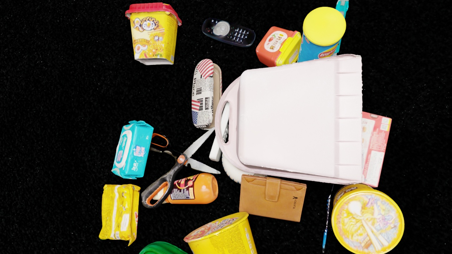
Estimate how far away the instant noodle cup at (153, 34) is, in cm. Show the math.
Endpoints: (153, 2), (153, 65)
Physical size ≈ 15.0 cm
Apparent size = 65 - 2 = 63 px
Focal length ≈ 320 px
Depth = focal length × physical size / apparent size = 320 × 15.0 / 63 = 76.2 cm
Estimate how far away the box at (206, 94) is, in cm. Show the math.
Endpoints: (208, 58), (204, 129)
Physical size ≈ 16.2 cm
Apparent size = √((208 - 204)² + (129 - 58)²) = 71 px
Depth = focal length × physical size / apparent size = 320 × 16.2 / 71 = 73.0 cm
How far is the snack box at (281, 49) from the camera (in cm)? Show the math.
Endpoints: (256, 47), (300, 47)
Physical size ≈ 10.0 cm
Apparent size = 300 - 256 = 44 px
Depth = focal length × physical size / apparent size = 320 × 10.0 / 44 = 72.7 cm
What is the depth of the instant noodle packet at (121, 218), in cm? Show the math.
Endpoints: (133, 184), (128, 245)
Physical size ≈ 13.7 cm
Apparent size = √((133 - 128)² + (245 - 184)²) = 61 px
Depth = focal length × physical size / apparent size = 320 × 13.7 / 61 = 71.9 cm
